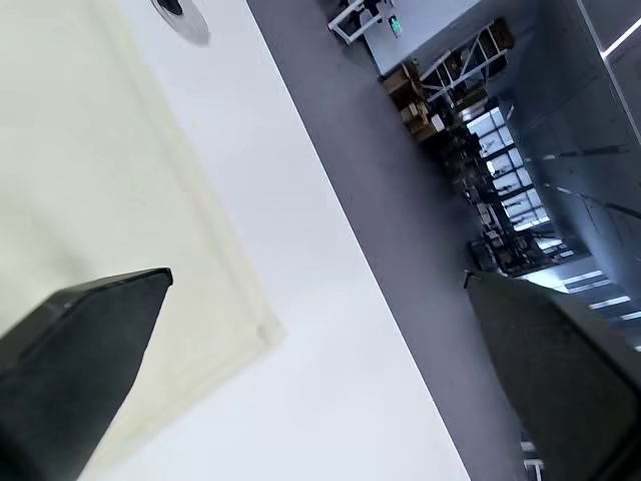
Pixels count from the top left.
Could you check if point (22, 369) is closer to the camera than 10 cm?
yes
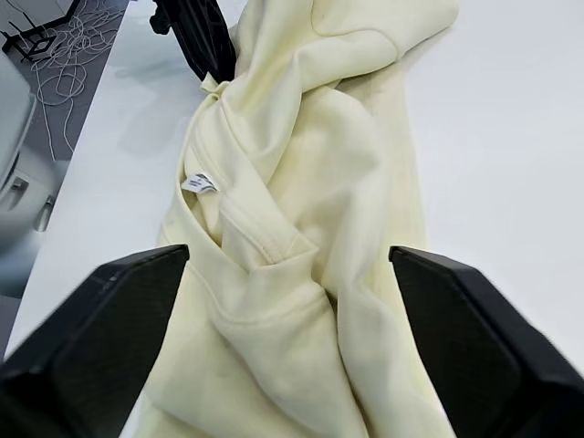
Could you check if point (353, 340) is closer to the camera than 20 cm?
yes
